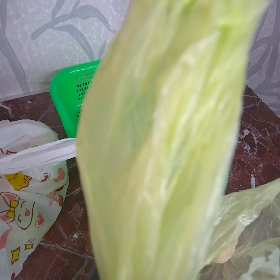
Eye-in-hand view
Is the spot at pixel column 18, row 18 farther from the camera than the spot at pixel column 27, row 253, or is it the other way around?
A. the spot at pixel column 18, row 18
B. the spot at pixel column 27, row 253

A

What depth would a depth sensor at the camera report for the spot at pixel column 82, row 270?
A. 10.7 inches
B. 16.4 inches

A

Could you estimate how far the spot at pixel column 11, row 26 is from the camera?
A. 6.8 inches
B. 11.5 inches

B

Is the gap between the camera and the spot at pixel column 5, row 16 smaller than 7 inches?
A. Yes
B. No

B

